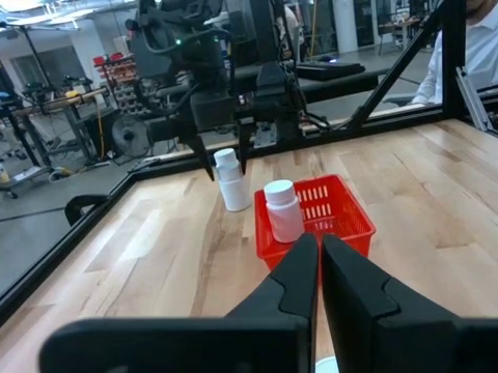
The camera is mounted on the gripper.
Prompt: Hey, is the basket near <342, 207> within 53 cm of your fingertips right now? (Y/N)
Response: Y

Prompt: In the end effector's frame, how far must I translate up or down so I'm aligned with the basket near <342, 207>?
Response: down by 10.2 cm

